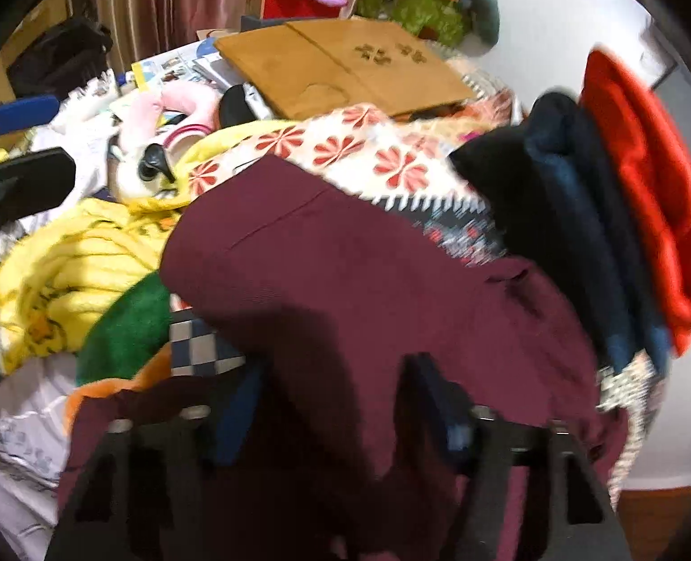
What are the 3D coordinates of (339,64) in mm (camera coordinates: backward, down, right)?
(-353, -357, -7)

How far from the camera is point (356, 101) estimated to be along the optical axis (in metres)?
0.34

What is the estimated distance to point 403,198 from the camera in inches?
6.19

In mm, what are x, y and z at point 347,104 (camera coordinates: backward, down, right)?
(-332, -247, 5)

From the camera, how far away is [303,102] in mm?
312

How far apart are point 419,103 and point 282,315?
453mm

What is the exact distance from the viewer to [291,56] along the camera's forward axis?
0.33 metres

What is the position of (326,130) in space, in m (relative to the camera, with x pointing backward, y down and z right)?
(-0.196, -0.118, -0.014)

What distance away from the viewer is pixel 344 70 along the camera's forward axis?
1.152ft

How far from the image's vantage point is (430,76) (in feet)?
1.43

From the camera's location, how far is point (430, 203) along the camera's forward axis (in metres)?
0.16

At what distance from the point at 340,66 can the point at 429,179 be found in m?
0.35

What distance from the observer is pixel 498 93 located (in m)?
0.60

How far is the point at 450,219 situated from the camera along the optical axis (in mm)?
162

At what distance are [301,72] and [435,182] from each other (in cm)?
31.8
